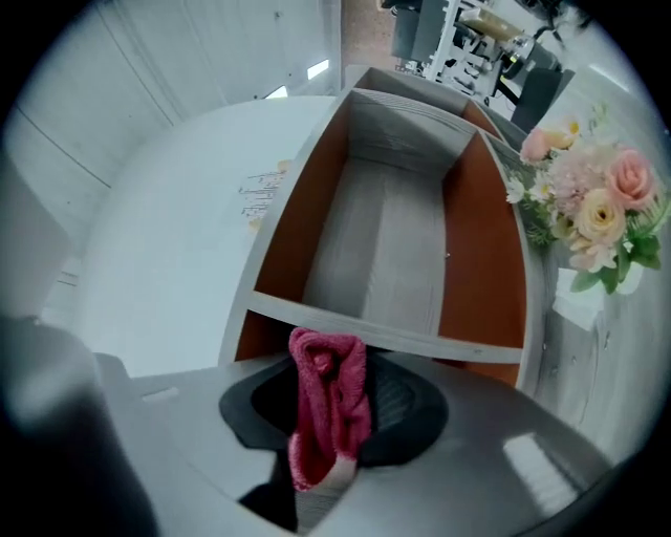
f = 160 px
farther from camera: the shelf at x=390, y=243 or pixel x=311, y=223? The shelf at x=390, y=243 sits farther back.
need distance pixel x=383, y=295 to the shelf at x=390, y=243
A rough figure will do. It comes to 3 inches.
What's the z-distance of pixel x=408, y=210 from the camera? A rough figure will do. 10 inches from the camera.
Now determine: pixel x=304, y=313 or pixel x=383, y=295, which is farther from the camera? Pixel x=383, y=295 is further.
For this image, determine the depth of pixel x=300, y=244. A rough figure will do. Somewhere near 6 inches.
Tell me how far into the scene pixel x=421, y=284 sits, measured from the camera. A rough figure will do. Depth: 9 inches.
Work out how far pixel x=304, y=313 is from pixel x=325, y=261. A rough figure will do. approx 6 inches
